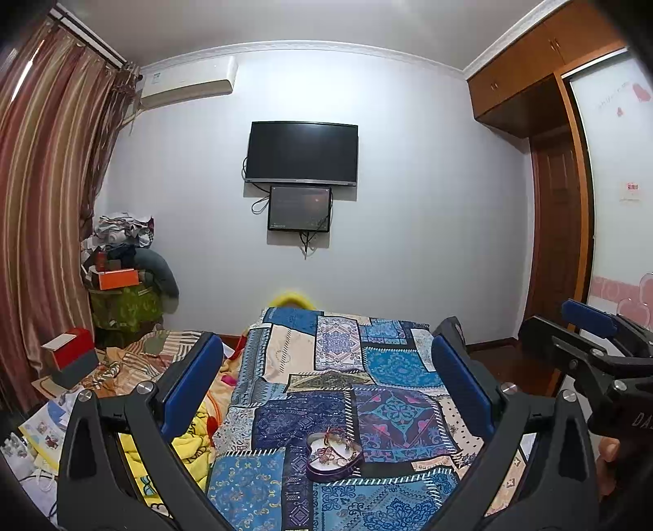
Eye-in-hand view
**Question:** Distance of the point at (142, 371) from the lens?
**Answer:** The camera is 0.68 meters from the point at (142, 371).

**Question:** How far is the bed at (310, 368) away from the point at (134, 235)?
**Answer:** Roughly 1.45 meters.

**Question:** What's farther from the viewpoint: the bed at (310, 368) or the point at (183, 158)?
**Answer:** It would be the point at (183, 158).

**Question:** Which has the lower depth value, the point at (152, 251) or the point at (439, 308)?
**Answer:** That would be the point at (152, 251).

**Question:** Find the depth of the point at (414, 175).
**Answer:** The point at (414, 175) sits about 1.66 meters away.

